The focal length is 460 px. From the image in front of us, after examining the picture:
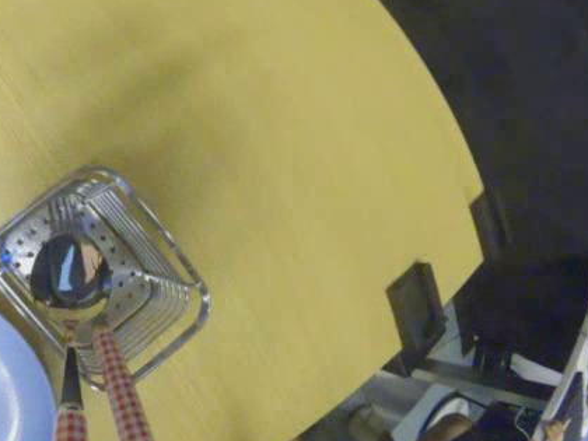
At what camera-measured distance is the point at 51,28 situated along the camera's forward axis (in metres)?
0.287

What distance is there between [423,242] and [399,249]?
4.1 centimetres

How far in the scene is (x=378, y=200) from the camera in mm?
446

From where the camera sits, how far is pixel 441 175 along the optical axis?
1.702ft

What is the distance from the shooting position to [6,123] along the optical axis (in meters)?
0.260

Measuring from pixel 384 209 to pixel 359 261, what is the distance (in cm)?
6.7

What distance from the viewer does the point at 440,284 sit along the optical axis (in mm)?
491

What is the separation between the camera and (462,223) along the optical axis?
532 millimetres

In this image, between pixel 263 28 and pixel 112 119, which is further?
pixel 263 28

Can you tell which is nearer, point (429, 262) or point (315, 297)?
point (315, 297)

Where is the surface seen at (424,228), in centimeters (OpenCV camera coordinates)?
(14.4, 0.5, 48.4)

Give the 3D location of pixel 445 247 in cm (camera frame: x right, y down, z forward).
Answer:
(17.7, 2.6, 50.5)

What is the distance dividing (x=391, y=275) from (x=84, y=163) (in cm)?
30.2

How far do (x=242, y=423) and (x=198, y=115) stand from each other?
281mm

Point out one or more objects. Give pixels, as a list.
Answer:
- wire cutlery holder (153, 251)
- shiny spoon (70, 275)

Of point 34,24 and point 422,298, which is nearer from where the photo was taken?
point 34,24

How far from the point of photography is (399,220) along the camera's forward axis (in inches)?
18.14

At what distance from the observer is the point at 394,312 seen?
0.441 m
